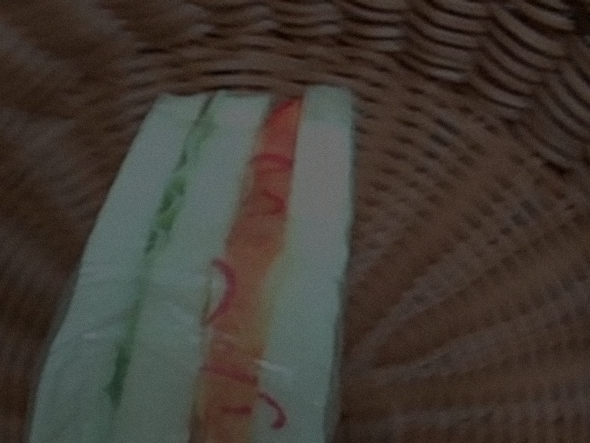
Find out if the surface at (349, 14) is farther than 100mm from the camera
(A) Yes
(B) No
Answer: A
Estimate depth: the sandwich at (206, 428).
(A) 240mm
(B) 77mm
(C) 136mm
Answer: C
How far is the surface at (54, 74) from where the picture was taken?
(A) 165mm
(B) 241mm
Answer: B
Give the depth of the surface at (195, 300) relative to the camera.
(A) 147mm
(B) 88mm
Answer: A
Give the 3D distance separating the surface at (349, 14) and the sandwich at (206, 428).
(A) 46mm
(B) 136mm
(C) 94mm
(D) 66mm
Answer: B
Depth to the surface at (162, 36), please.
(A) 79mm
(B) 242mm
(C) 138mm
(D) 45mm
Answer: B
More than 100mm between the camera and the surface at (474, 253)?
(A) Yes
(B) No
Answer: A
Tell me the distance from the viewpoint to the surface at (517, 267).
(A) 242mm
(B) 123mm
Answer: A
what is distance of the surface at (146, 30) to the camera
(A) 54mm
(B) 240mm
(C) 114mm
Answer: B
